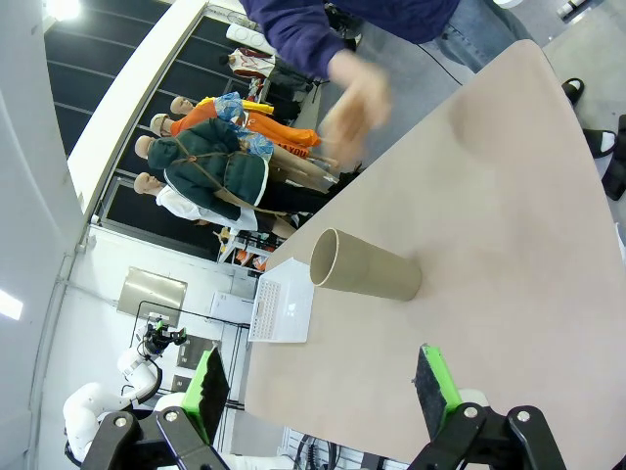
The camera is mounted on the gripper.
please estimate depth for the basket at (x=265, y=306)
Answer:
approx. 104.5 cm
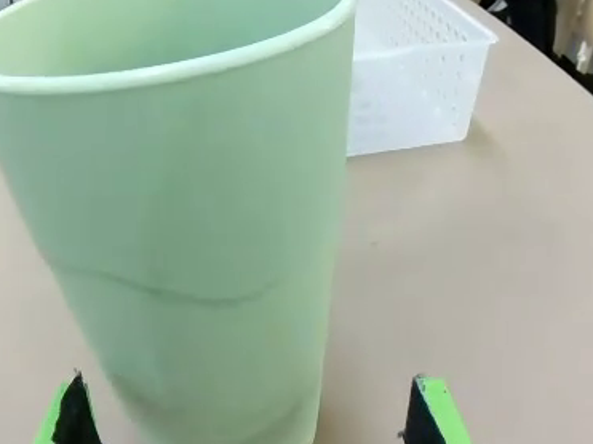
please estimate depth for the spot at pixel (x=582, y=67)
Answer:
approx. 210.1 cm
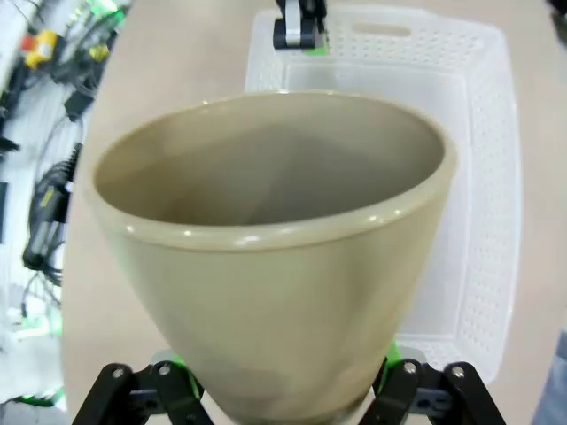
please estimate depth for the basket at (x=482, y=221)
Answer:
approx. 25.8 cm
